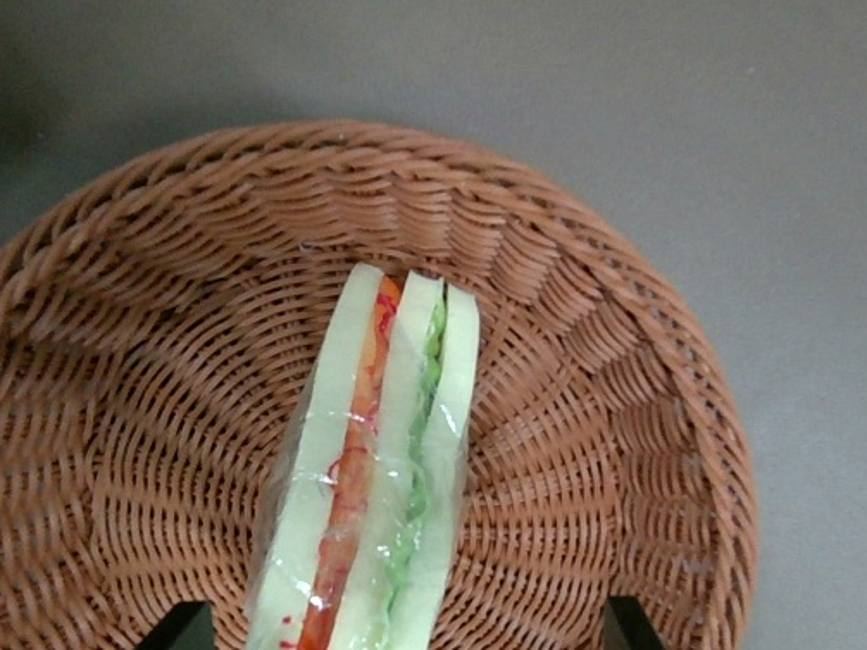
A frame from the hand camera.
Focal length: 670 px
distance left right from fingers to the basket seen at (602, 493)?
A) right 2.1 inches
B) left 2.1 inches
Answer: A)
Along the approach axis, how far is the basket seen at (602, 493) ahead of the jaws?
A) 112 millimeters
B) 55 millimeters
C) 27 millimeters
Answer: A)
